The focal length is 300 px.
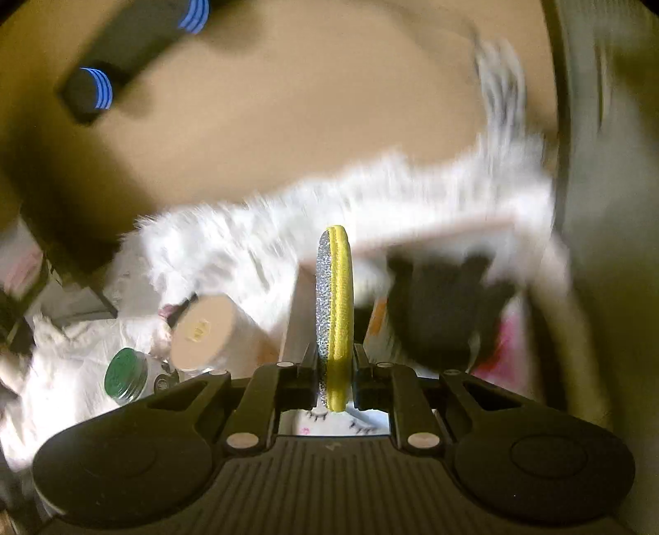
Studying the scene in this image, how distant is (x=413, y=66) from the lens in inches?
8.15

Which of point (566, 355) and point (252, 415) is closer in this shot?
point (252, 415)

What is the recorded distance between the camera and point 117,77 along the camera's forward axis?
224 mm

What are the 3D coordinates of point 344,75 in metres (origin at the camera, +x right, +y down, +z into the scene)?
(0.009, -0.174, 0.224)

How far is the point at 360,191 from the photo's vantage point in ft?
0.933

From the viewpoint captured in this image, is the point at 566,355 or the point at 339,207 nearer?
the point at 566,355

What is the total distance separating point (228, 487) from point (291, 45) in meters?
0.289

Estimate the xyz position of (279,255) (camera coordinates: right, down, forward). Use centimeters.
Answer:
(-5.8, -2.5, 32.7)

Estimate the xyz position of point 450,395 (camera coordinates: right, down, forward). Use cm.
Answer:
(3.2, 3.2, 7.7)

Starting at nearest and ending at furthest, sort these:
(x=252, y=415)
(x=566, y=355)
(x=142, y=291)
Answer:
(x=252, y=415), (x=566, y=355), (x=142, y=291)

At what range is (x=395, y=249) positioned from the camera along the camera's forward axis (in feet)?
0.786

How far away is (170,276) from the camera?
353mm

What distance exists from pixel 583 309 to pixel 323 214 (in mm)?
247

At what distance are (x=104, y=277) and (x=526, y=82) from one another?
0.576 metres

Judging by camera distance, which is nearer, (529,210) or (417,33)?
(417,33)

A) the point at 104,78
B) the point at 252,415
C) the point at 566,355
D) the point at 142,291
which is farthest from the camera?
the point at 142,291

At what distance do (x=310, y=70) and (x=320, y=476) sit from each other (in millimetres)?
280

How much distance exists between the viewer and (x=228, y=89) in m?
0.243

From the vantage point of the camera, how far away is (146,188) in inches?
13.23

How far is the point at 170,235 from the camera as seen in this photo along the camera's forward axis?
1.097 ft

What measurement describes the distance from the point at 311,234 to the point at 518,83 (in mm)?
237

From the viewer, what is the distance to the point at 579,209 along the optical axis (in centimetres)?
16.4

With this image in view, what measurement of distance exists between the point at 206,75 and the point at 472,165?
0.844 feet
